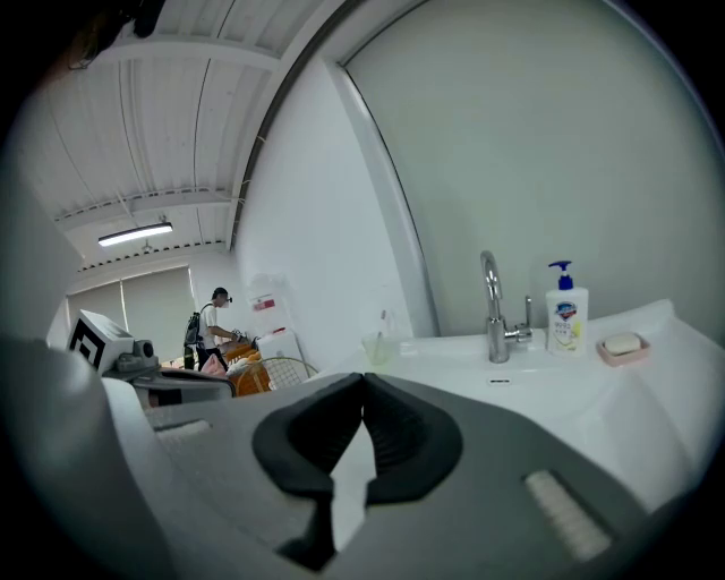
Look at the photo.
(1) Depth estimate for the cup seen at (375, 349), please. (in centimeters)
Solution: 54.1 centimeters
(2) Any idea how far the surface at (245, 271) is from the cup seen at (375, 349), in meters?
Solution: 2.724 meters
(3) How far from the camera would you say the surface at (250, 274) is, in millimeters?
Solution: 2099 millimeters
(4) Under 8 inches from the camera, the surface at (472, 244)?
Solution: nope
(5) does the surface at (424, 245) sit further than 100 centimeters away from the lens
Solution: nope
